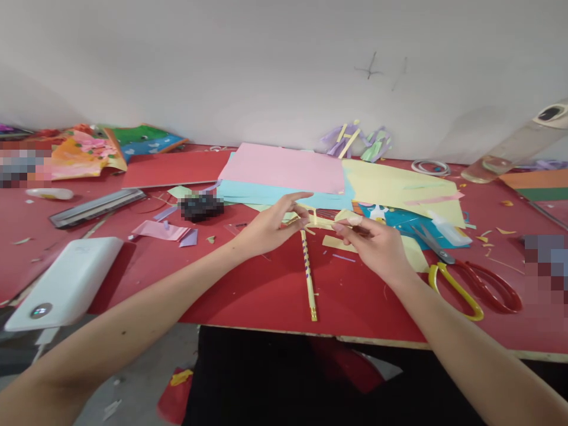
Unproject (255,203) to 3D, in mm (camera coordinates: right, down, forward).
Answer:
(-61, -26, 393)

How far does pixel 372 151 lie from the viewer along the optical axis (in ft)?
1.691

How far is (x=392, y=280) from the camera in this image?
245mm

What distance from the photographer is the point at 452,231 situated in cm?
34.2

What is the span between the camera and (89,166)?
17.86 inches

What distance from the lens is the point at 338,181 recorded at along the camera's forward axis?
1.489 ft

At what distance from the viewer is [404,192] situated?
16.97 inches

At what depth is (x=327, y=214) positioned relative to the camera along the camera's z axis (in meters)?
0.377

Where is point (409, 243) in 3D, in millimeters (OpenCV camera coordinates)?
(226, 73, 337)

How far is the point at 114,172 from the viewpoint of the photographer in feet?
1.494

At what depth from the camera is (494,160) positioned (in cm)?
45.7

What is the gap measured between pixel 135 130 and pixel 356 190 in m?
0.616

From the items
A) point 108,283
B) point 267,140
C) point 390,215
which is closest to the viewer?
point 108,283

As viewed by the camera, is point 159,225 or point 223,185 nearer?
point 159,225

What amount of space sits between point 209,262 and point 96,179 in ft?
1.472

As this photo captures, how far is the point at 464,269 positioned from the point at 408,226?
4.61 inches

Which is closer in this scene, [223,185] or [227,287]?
[227,287]

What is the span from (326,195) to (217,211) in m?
0.239

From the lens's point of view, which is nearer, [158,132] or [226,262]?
[226,262]

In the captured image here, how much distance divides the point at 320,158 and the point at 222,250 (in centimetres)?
42.9

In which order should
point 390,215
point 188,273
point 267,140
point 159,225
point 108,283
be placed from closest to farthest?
point 188,273 → point 108,283 → point 159,225 → point 390,215 → point 267,140

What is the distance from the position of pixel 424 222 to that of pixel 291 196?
0.298 m

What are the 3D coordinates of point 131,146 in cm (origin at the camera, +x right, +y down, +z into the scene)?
(-39.5, -22.8, 47.6)
